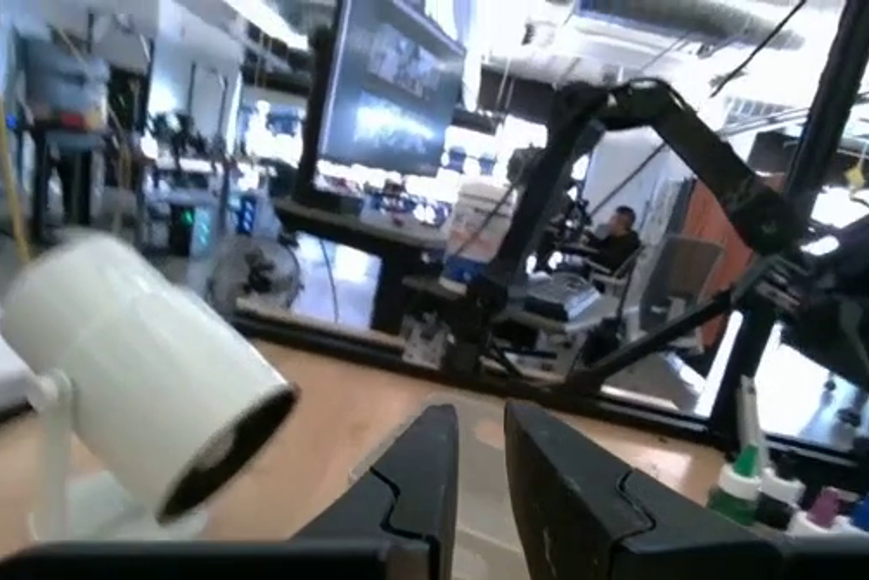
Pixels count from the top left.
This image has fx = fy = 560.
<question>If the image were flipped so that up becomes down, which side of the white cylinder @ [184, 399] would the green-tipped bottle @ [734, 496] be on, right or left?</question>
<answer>right</answer>
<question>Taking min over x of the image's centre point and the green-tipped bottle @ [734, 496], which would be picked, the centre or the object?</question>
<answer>the centre</answer>
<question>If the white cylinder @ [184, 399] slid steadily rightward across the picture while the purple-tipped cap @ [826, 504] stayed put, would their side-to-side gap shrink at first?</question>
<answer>yes</answer>
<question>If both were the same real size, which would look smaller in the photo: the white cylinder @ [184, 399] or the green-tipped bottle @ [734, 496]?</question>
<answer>the green-tipped bottle</answer>
